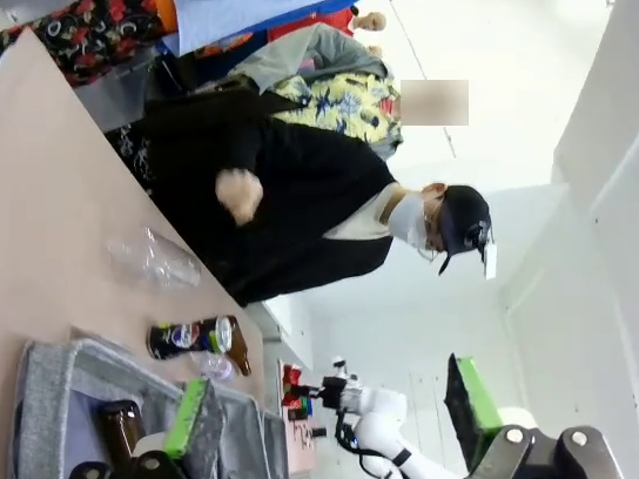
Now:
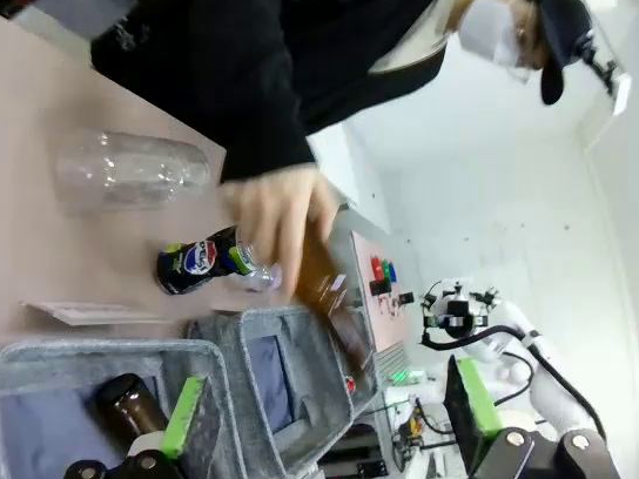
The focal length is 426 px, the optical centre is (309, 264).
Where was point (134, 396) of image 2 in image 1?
[131, 414]
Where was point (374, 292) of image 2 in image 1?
[291, 418]
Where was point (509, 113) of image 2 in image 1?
[438, 274]
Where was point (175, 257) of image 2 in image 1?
[165, 331]
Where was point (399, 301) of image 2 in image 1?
[312, 434]
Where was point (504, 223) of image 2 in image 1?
[421, 375]
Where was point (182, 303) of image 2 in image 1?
[159, 368]
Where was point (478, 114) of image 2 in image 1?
[410, 272]
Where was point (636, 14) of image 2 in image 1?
[567, 190]
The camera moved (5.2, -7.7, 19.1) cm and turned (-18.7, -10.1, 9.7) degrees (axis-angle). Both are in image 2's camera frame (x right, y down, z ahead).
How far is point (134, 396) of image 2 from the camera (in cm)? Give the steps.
Same point in image 1: (131, 414)
Lens distortion: too large to triangulate
Depth ≈ 36.2 cm
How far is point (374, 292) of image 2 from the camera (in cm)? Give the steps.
Same point in image 1: (291, 418)
Lens distortion: too large to triangulate
Depth ≈ 209.7 cm
